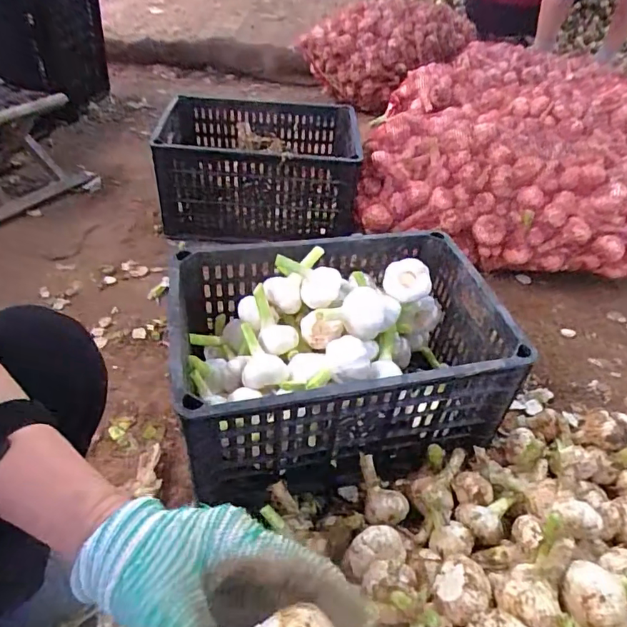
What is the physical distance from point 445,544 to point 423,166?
2.653 ft

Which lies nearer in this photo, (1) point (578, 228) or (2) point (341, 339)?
(2) point (341, 339)

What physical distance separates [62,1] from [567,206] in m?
1.637

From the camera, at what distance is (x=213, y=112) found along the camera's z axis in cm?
121.4

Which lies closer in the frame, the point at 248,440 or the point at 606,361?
the point at 248,440

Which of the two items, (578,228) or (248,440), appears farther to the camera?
(578,228)

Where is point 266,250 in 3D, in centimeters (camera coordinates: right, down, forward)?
(-7.2, -9.7, 74.4)

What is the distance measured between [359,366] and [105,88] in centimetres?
157.5

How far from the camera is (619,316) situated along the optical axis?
109.1cm

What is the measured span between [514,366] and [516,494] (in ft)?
0.552

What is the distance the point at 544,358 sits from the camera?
94.6 cm

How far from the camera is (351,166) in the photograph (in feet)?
3.494

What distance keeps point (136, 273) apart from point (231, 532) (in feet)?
2.963

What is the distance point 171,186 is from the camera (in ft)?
3.644

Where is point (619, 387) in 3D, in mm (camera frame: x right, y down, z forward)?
(573, 138, 913)

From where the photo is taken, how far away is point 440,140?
111.3 cm

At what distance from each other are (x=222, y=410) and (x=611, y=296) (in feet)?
3.487

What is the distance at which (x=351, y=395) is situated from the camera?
55.3 cm

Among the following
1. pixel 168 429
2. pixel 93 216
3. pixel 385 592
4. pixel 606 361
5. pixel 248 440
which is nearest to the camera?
pixel 385 592

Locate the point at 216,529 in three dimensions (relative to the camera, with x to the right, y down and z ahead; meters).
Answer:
(-0.050, 0.111, 0.249)

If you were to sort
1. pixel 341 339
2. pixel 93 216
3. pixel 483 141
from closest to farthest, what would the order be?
1. pixel 341 339
2. pixel 483 141
3. pixel 93 216

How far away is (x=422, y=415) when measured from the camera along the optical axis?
65.7 centimetres

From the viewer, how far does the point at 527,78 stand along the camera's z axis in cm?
167.9
